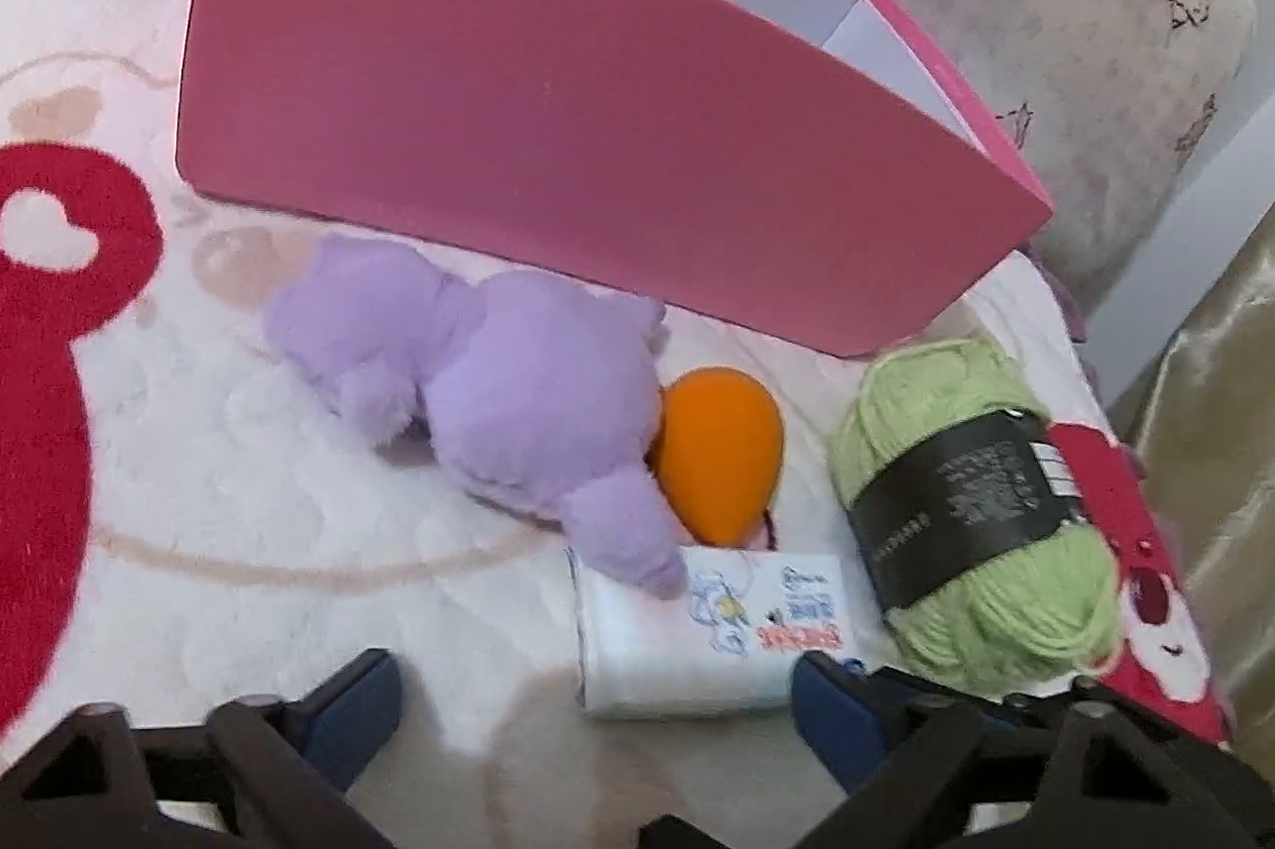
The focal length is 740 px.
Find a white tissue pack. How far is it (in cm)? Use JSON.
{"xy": [706, 644], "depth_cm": 17.1}
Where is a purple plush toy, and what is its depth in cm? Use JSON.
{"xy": [503, 394], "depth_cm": 16.5}
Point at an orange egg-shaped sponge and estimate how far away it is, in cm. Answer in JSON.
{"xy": [720, 455], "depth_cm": 19.3}
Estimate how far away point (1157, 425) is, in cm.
54.4
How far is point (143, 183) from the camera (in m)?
0.18
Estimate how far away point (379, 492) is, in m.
0.17
